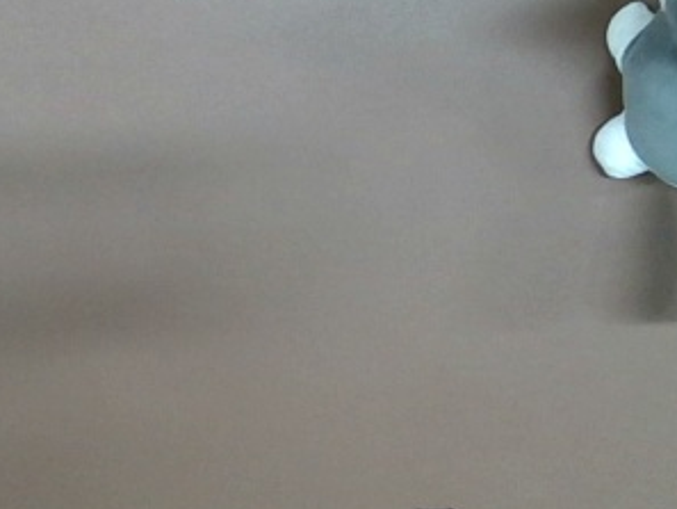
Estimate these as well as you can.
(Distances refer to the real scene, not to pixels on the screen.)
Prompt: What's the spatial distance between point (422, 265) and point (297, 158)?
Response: Approx. 11.4 centimeters.

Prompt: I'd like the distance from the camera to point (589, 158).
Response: Approx. 61.2 centimeters.

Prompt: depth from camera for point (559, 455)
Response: Approx. 66.6 centimeters.

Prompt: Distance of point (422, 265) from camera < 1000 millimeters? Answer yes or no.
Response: Yes.

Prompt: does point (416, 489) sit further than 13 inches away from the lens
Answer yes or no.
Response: Yes.

